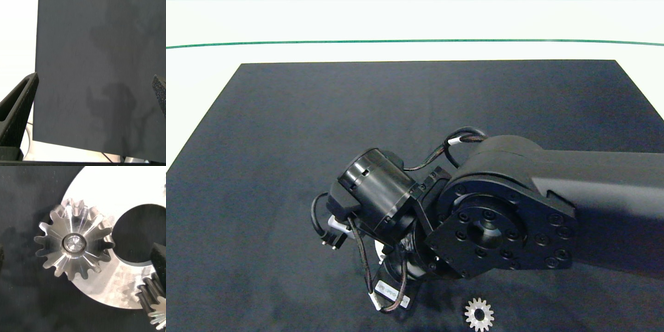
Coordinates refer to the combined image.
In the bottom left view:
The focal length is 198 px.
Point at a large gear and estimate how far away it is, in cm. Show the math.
Location: (73, 242)
Endpoints: (55, 267), (98, 211)
Size in pixels = √((98 - 55)² + (267 - 211)²) = 71 px
Real size ≈ 4.2 cm
Distance = focal length · real size / size in pixels = 198 · 4.2 / 71 = 11.7 cm
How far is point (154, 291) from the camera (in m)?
0.148
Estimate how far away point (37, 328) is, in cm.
20.5
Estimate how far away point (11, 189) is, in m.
0.148
